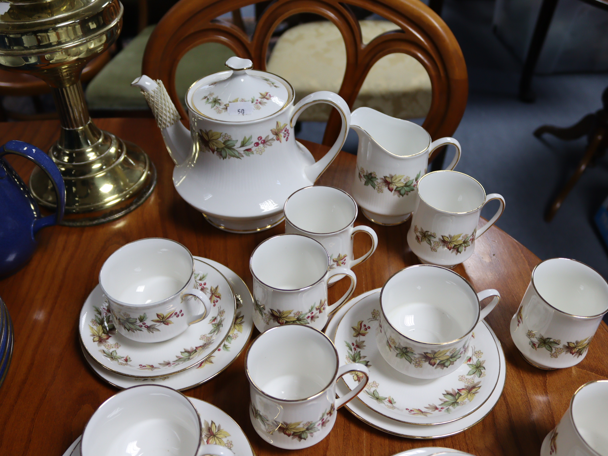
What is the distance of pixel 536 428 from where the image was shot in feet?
1.56

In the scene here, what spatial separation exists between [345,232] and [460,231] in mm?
151

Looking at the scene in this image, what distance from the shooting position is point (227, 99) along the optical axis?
2.00ft

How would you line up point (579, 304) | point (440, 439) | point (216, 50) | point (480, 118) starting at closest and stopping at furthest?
point (440, 439), point (579, 304), point (216, 50), point (480, 118)

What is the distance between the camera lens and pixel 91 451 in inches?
15.9

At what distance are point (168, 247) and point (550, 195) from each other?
5.18 feet

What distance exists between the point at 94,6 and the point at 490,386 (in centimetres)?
64

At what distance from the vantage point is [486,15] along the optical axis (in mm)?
2719

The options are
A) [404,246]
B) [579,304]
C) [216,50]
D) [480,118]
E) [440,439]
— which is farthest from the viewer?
[480,118]

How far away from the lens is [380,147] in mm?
645

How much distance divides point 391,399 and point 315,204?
0.28m

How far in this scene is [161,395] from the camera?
0.43 meters

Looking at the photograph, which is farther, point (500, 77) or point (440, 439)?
point (500, 77)

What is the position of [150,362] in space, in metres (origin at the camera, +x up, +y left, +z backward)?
(-0.15, 0.17, -0.52)

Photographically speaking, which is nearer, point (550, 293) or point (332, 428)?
point (332, 428)

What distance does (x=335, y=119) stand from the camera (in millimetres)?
943

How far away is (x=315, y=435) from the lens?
17.5 inches

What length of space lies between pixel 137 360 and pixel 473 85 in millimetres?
2147

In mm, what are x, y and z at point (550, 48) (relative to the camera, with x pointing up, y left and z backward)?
(871, -1194, -2300)

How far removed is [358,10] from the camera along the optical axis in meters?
1.76

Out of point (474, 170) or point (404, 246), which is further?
point (474, 170)

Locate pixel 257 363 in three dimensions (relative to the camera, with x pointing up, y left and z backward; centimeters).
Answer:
(-14, 5, -48)
